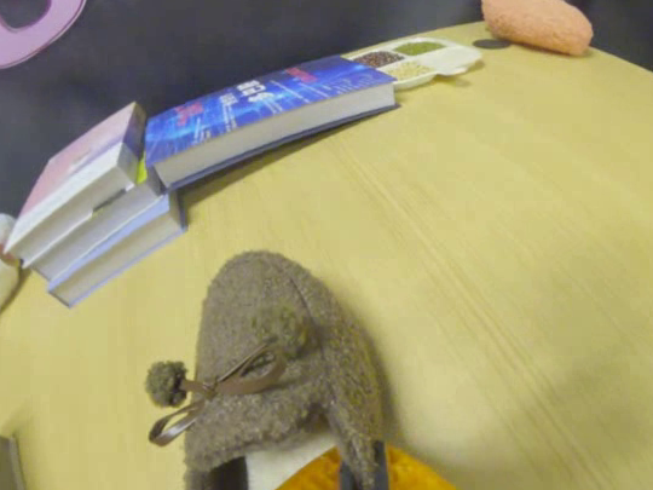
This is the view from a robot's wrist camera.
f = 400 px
Operator: How far into the scene is the table at 613,312, counting from the camera? Round it.
Robot: About 16 cm
Operator: Depth estimate for the compartment tray at 420,61, please. Round it.
Robot: About 44 cm
Operator: Depth of point 56,436 from the viewer? Round it.
Robot: About 23 cm
Operator: Estimate the camera's range to point 382,249. Round it.
Robot: About 24 cm
Operator: What depth does the camera see point 307,10 at? Round it.
Robot: About 58 cm
Operator: Between point 415,55 and point 579,252, which is further from where the shot was taken?
Robot: Point 415,55
Operator: How far does the camera sit from point 350,90? Round it.
Robot: About 36 cm
Operator: From where this photo was taken, how far away is point 474,430? Round it.
Robot: About 15 cm
